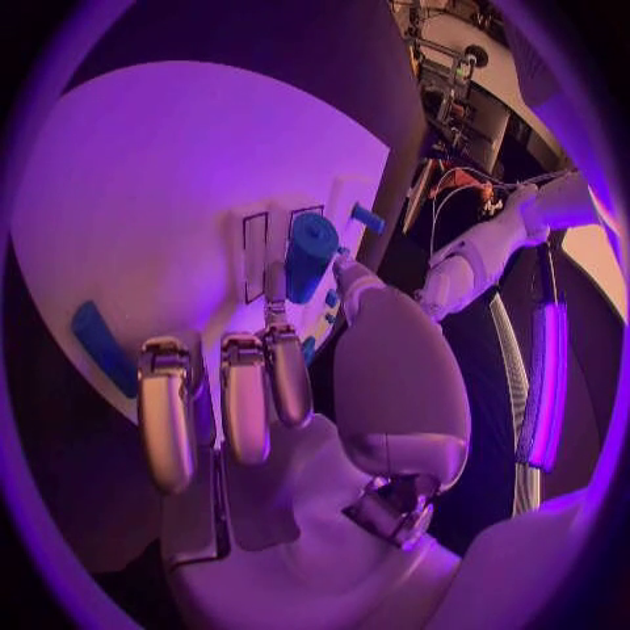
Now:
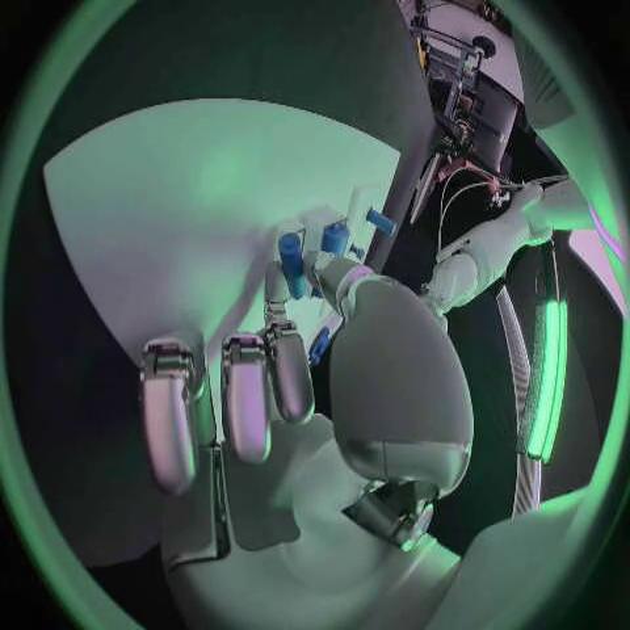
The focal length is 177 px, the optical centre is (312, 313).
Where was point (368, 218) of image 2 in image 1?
[354, 214]
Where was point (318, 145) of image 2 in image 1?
[288, 118]
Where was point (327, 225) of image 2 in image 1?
[299, 210]
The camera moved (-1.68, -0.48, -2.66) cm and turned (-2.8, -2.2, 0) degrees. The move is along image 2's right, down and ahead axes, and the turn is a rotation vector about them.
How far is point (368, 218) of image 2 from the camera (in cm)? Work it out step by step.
Same point in image 1: (354, 214)
Lens distortion: too large to triangulate
Estimated depth ~ 23.9 cm
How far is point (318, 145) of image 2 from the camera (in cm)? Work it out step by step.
Same point in image 1: (288, 118)
Lens distortion: too large to triangulate
Estimated depth ~ 11.0 cm
